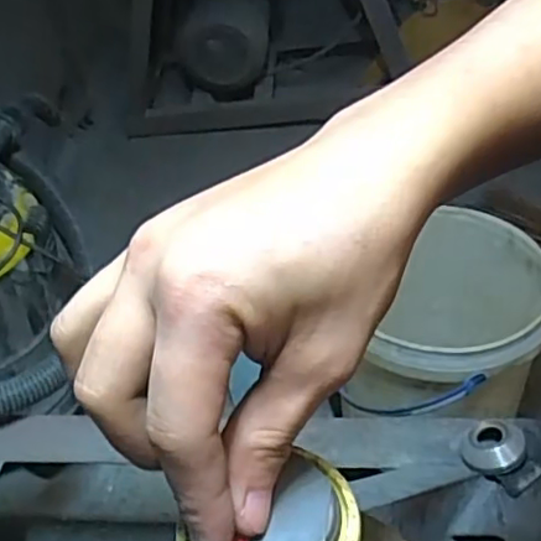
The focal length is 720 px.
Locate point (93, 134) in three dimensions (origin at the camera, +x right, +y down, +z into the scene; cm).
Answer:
(-42.1, -32.4, 171.0)

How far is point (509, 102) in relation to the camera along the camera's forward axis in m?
0.244

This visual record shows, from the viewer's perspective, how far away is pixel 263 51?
5.440 ft

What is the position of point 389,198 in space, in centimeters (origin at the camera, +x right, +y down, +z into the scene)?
(3.5, -2.1, 21.4)

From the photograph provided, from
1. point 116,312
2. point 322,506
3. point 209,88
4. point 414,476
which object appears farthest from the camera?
point 209,88

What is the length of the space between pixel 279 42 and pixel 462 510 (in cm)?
130.4

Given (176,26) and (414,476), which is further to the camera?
(176,26)

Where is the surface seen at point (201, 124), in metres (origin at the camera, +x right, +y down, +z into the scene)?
(-0.157, -0.330, 1.626)

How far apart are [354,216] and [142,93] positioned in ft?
5.279

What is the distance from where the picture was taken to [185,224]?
21.0 cm

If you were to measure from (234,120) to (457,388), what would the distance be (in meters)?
0.992

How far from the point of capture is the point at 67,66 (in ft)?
5.381

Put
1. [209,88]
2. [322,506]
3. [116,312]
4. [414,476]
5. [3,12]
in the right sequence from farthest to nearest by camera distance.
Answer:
[209,88]
[3,12]
[414,476]
[322,506]
[116,312]

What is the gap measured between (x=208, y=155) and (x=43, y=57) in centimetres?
43.0

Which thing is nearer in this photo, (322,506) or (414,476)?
(322,506)

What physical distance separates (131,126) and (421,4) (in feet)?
2.435

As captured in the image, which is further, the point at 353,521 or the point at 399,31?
the point at 399,31

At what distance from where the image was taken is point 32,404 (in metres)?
0.780

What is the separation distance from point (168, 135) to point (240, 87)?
7.83 inches

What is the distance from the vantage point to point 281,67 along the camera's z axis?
172.5 cm

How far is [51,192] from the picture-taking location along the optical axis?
95.3 cm

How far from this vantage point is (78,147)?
66.95 inches

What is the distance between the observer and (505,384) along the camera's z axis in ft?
2.846
